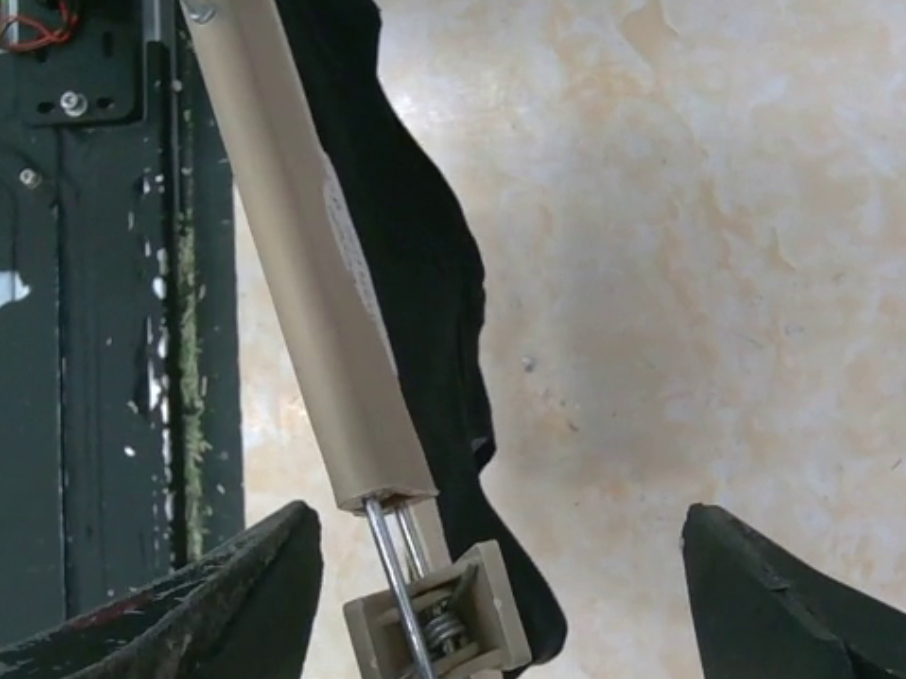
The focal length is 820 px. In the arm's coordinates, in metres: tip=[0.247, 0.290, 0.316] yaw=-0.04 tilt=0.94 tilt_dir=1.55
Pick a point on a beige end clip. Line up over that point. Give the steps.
Beige end clip: at (475, 634)
Where the gripper would land: (506, 521)
Offset right in the image ~ -0.004 m
Offset up in the image ~ -0.018 m
Image right, in the arm's axes = (cos(yaw), sin(yaw)) = (cos(-0.04), sin(-0.04)) = (0.999, -0.040)
Image up, in the arm's axes = (-sin(yaw), cos(yaw)) = (0.040, 0.999)
Move = offset right * image right + offset up * image up = -0.004 * (0.999, -0.040) + (-0.018) * (0.040, 0.999) = (-0.005, -0.018) m
Goal = tip + move = (0.247, 0.290) + (-0.005, -0.018) = (0.242, 0.272) m
Distance to move = sqrt((-0.005)**2 + (-0.018)**2) = 0.019 m
Lined up already (within 0.02 m)? 0.019 < 0.02, so yes
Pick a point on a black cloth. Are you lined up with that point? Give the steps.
Black cloth: at (318, 23)
Where the gripper would land: (506, 521)
Offset right in the image ~ -0.049 m
Offset up in the image ~ 0.119 m
Image right, in the arm's axes = (cos(yaw), sin(yaw)) = (cos(-0.04), sin(-0.04)) = (0.999, -0.040)
Image up, in the arm's axes = (-sin(yaw), cos(yaw)) = (0.040, 0.999)
Move = offset right * image right + offset up * image up = -0.049 * (0.999, -0.040) + 0.119 * (0.040, 0.999) = (-0.044, 0.121) m
Goal = tip + move = (0.247, 0.290) + (-0.044, 0.121) = (0.203, 0.411) m
Distance to move = sqrt((-0.044)**2 + 0.121**2) = 0.129 m
Lined up (within 0.02 m)? 0.129 >= 0.02, so no
